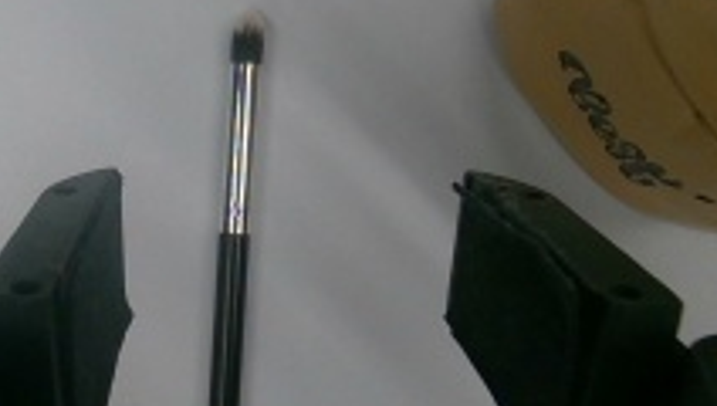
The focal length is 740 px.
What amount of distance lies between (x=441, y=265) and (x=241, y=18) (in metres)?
0.08

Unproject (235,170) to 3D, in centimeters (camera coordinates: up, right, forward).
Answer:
(0.8, -3.0, 17.8)

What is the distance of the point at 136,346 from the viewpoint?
0.17 meters

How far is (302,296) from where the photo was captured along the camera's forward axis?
18.1cm

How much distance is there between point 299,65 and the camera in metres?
0.18

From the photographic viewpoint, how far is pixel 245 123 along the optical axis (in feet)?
0.58

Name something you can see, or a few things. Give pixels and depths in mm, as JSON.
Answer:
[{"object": "thin brush", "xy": [235, 252], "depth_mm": 175}]

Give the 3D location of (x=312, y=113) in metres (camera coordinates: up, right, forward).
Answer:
(0.022, -0.012, 0.181)

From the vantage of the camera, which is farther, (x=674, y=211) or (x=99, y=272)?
(x=674, y=211)

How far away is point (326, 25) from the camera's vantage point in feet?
0.60

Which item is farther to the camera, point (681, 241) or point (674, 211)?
point (681, 241)

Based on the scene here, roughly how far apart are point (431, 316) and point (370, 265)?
19 millimetres

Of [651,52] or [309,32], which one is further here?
[309,32]

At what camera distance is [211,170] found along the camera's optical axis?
17.7 cm

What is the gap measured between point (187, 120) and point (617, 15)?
0.10 meters

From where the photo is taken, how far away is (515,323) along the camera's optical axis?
9.2 centimetres

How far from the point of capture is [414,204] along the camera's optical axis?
0.18 metres

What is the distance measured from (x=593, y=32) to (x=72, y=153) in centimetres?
11.7
